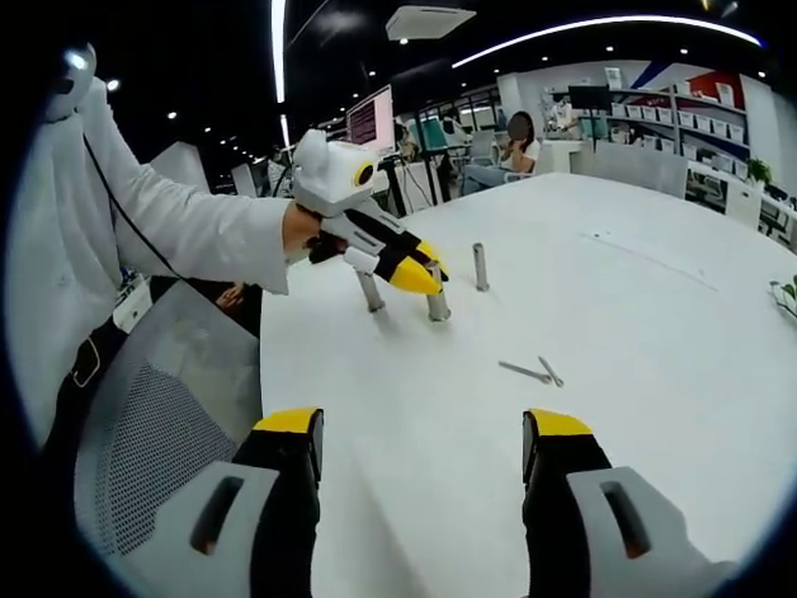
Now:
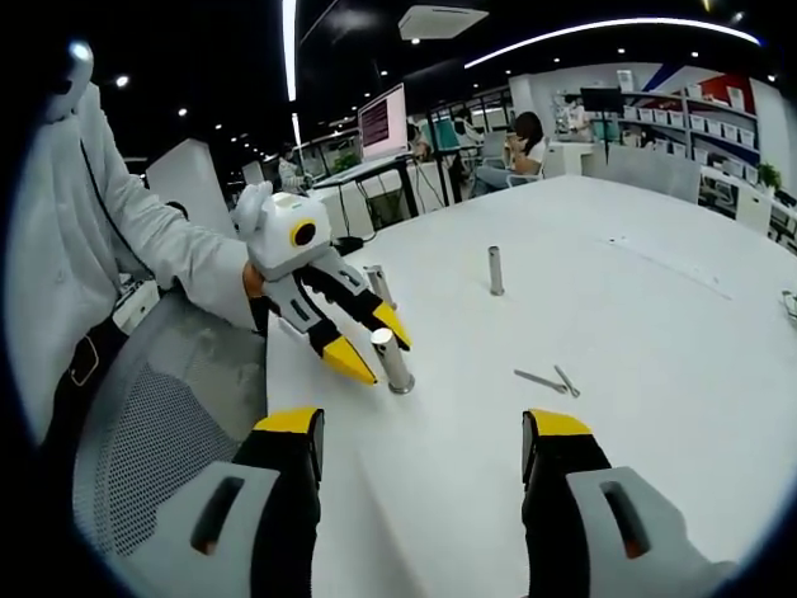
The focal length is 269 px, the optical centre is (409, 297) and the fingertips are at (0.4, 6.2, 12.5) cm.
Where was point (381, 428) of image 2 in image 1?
[375, 422]
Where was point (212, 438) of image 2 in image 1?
[211, 438]
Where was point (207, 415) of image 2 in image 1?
[206, 416]
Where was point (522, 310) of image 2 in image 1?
[508, 305]
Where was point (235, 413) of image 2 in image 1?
[231, 414]
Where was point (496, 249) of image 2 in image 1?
[480, 246]
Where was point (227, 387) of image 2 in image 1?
[223, 389]
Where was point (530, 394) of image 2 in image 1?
[515, 385]
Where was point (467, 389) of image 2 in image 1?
[455, 382]
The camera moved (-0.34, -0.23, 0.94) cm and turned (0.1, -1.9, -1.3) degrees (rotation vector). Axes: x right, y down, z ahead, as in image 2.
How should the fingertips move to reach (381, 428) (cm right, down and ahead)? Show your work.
Same point in image 1: (375, 422)
Lens distortion: small
With the camera's turn undone = (375, 422) rotated by (-0.1, 1.9, 1.3) degrees = (381, 421)
Parallax in y = 421 - 428 = -7 px, too small to triangulate
Estimated depth: about 20.9 cm
Right of the camera: about -2.4 cm
Down from the camera: about 11.1 cm
From the fingertips = (right, down, depth) - fingertips = (-2.4, 11.1, 20.9) - (0.4, 6.2, 12.5) = (-2.8, 4.9, 8.4) cm
If I closed now, would that point be between the fingertips? no
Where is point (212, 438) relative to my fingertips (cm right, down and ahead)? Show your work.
Same point in image 1: (211, 438)
Lens distortion: too large to triangulate
Estimated depth: about 18.3 cm
Right of the camera: about -19.4 cm
Down from the camera: about 13.9 cm
From the fingertips = (right, down, depth) - fingertips = (-19.4, 13.9, 18.3) - (0.4, 6.2, 12.5) = (-19.8, 7.7, 5.8) cm
If I closed now, would that point be between the fingertips? no
